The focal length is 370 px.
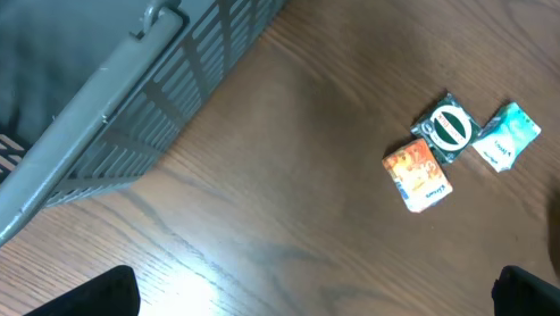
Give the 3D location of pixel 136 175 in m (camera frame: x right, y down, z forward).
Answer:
(-0.145, 0.018, 0.392)

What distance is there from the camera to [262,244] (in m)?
0.43

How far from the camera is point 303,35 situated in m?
0.46

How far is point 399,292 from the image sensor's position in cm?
43.0

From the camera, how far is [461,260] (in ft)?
1.44

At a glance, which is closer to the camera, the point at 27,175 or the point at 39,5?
the point at 27,175

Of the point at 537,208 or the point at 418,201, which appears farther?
the point at 537,208

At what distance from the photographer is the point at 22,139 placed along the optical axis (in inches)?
16.62

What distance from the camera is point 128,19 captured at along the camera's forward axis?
1.458ft

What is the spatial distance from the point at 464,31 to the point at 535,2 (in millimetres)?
125

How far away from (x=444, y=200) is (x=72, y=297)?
44.5 centimetres

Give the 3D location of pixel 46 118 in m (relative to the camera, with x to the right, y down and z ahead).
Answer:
(-0.255, -0.043, 0.427)

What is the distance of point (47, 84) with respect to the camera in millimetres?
431

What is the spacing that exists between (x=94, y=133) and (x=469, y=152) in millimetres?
430

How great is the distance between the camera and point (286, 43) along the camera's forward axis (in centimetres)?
45.6

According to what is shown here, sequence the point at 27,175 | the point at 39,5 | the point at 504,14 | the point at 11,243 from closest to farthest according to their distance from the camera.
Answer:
the point at 27,175 < the point at 11,243 < the point at 39,5 < the point at 504,14

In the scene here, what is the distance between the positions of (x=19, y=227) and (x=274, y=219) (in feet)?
0.93

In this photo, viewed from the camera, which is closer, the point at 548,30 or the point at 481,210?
the point at 481,210

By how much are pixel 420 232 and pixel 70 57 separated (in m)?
0.46

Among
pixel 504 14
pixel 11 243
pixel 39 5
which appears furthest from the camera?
pixel 504 14

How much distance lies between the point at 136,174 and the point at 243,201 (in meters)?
0.12

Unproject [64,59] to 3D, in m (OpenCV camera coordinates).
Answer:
(-0.241, -0.111, 0.435)

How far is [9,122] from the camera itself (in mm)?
424
